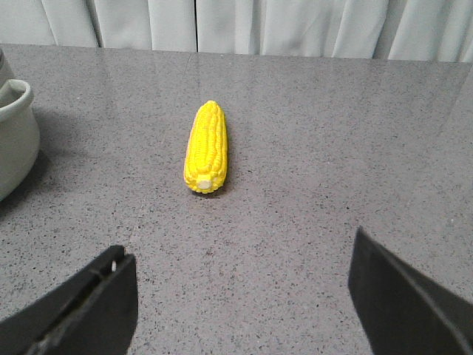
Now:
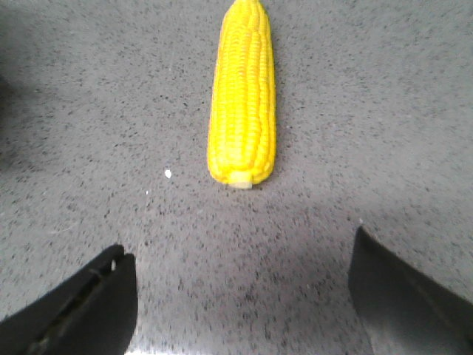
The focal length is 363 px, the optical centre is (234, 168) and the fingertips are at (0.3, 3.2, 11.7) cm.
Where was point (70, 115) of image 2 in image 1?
[95, 164]
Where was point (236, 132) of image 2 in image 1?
[201, 152]
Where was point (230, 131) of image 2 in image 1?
[197, 152]
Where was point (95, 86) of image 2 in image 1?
[113, 150]
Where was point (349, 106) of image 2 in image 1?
[276, 158]
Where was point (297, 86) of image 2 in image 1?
[243, 149]
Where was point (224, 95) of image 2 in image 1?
[194, 138]
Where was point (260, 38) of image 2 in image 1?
[217, 117]
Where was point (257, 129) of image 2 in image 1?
[214, 151]
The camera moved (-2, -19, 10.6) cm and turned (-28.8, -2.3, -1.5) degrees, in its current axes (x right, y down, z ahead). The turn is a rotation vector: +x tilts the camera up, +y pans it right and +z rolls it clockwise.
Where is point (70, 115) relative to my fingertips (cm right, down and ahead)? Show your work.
In image 1: (95, 164)
Lens distortion: small
With the camera's turn undone = (95, 164) rotated by (28.8, 2.3, 1.5) degrees = (95, -39)
Disparity in y = -39 - 115 = -154 px
Pixels from centre = -39 - 168 = -207 px
Depth = (focal length × move down - pixels from centre × move ahead) / disparity = (363 × (-19) - (-207) × 10.6) / (-154) = (-6897 - (-2194.2)) / (-154) = -4702.8 / (-154) = 30.5 cm
Right of the camera = (x - centre x) × depth / focal length = (70 - 234) × 30.5 / 363 = -13.8 cm
Down from the camera = (y - centre y) × depth / focal length = (115 - 168) × 30.5 / 363 = -4.5 cm
Offset = (right, down, depth) - fingertips = (-13.8, -4.5, 30.5) - (0.3, 3.2, 11.7) = (-14.1, -7.7, 18.8) cm
Would the fingertips close on that exact spot? no
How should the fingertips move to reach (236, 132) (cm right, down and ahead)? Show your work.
In image 1: (201, 152)
Lens distortion: small
With the camera's turn undone = (201, 152) rotated by (28.8, 2.3, 1.5) degrees = (215, -53)
Disparity in y = -53 - 132 = -185 px
Pixels from centre = -53 - 168 = -221 px
Depth = (focal length × move down - pixels from centre × move ahead) / disparity = (363 × (-19) - (-221) × 10.6) / (-185) = (-6897 - (-2342.6)) / (-185) = -4554.4 / (-185) = 24.6 cm
Right of the camera = (x - centre x) × depth / focal length = (236 - 234) × 24.6 / 363 = 0.1 cm
Down from the camera = (y - centre y) × depth / focal length = (132 - 168) × 24.6 / 363 = -2.4 cm
Offset = (right, down, depth) - fingertips = (0.1, -2.4, 24.6) - (0.3, 3.2, 11.7) = (-0.2, -5.6, 12.9) cm
Would the fingertips close on that exact spot? no
